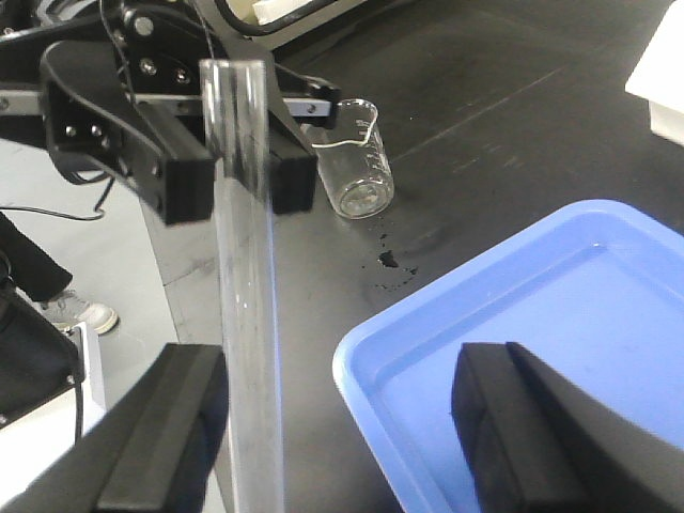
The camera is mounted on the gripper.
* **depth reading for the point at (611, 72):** 59.4 cm
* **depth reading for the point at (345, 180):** 53.8 cm
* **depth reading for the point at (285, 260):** 51.8 cm
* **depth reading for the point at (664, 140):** 49.5 cm
